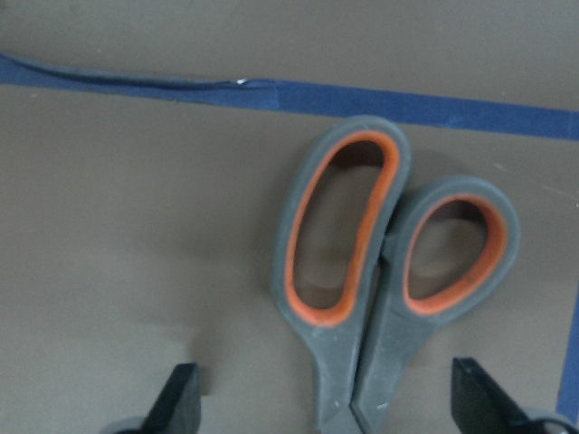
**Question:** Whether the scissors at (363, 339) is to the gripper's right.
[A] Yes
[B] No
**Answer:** [A]

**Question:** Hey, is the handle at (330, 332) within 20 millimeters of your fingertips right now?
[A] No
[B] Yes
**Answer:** [A]

